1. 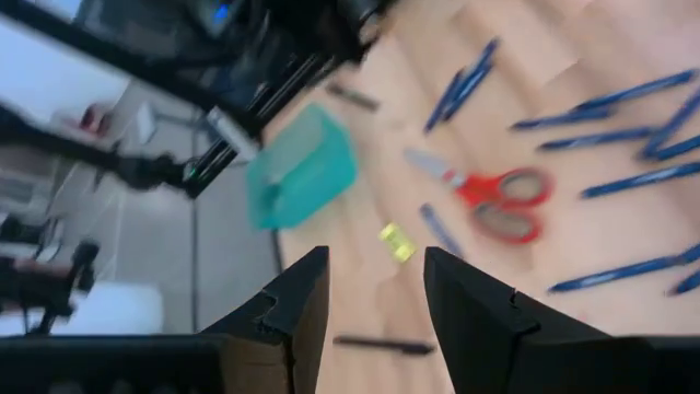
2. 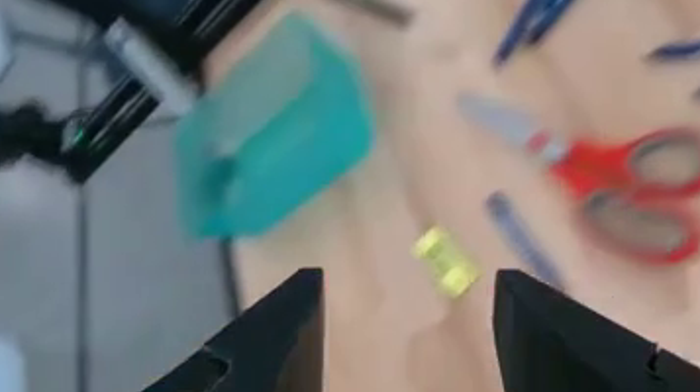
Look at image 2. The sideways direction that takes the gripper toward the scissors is right.
